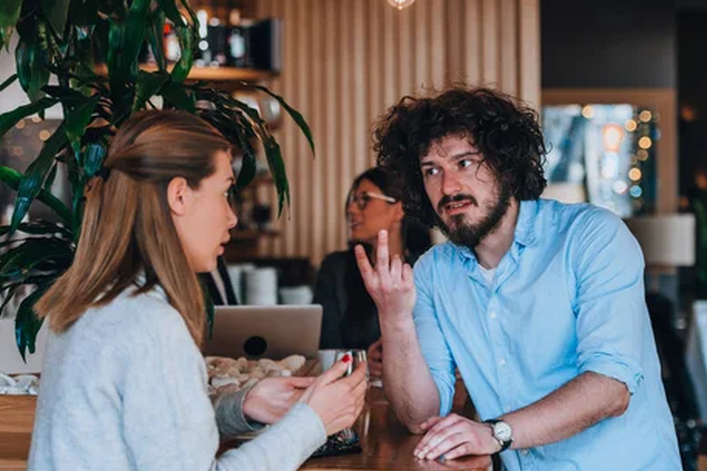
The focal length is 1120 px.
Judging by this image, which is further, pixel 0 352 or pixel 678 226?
pixel 678 226

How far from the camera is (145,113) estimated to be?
182cm

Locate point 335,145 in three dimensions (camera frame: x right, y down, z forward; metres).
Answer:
(-0.10, -0.50, 6.32)

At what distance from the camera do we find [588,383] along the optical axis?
80.3 inches

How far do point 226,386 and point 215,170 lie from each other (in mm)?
680

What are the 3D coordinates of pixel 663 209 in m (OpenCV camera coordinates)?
(2.70, -0.23, 9.79)

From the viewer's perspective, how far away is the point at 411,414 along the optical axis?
7.41ft

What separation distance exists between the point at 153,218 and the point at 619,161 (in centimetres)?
891

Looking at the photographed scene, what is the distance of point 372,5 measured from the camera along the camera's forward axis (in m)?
6.23

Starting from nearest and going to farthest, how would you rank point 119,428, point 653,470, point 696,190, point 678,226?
point 119,428
point 653,470
point 678,226
point 696,190

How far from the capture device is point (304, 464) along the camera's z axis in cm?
192

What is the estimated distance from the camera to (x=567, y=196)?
6991 mm

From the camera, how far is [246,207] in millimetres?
6358

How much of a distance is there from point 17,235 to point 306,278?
4.93ft

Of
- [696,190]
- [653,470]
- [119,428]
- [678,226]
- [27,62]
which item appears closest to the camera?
[119,428]

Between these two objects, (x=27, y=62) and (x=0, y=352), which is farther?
(x=0, y=352)

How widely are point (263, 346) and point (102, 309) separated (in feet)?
4.71

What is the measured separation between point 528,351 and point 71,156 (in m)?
1.17

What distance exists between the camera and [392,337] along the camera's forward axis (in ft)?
7.42

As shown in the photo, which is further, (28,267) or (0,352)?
(0,352)

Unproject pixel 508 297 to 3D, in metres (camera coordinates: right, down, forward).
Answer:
(0.31, 0.12, 2.22)

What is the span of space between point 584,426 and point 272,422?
568 mm

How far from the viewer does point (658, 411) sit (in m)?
2.17
